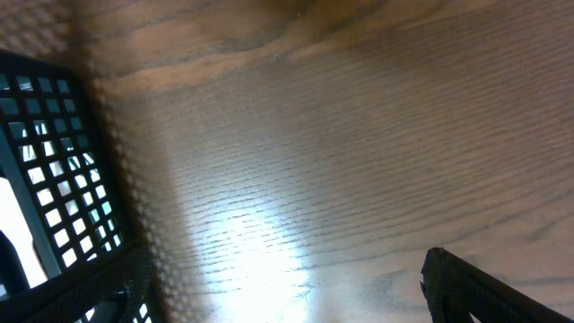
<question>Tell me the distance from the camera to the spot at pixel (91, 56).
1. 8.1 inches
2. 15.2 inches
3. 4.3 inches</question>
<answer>1. 8.1 inches</answer>
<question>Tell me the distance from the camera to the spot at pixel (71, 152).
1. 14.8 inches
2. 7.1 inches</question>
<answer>2. 7.1 inches</answer>
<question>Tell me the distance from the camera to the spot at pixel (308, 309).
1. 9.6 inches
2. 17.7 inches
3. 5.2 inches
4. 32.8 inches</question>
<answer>1. 9.6 inches</answer>
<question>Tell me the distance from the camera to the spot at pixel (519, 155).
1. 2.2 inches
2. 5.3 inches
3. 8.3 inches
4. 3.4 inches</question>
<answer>3. 8.3 inches</answer>
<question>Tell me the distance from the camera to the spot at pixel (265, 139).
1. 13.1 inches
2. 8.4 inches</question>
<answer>2. 8.4 inches</answer>
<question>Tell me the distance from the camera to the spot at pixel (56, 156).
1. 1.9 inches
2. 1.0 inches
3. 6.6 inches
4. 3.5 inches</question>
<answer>3. 6.6 inches</answer>
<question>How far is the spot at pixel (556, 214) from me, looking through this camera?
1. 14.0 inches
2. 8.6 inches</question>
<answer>2. 8.6 inches</answer>
